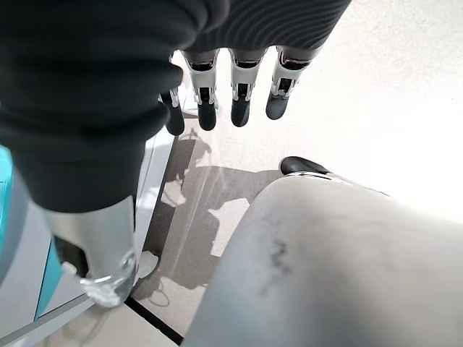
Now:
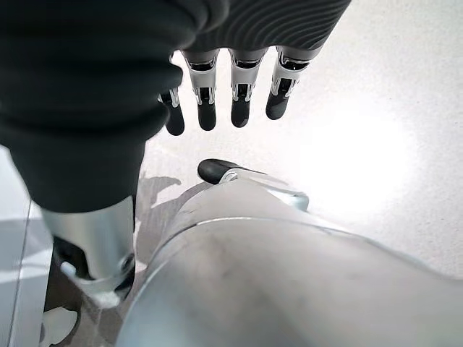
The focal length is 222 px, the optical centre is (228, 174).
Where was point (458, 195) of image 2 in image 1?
out of view
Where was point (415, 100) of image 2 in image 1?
out of view
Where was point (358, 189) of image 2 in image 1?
[461, 219]
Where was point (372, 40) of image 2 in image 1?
out of view
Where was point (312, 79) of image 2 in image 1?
[444, 83]
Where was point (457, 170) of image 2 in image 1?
out of view
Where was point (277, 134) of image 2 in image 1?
[380, 140]
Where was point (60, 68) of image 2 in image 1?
on the gripper
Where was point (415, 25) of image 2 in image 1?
out of view
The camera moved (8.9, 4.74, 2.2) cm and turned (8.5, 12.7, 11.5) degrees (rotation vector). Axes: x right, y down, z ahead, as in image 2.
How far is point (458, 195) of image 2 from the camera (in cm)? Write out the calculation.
Match in image 1: out of view, so can't triangulate
Depth ≈ 52.2 cm
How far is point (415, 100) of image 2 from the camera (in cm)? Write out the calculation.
Match in image 1: out of view, so can't triangulate
Depth ≈ 53.0 cm
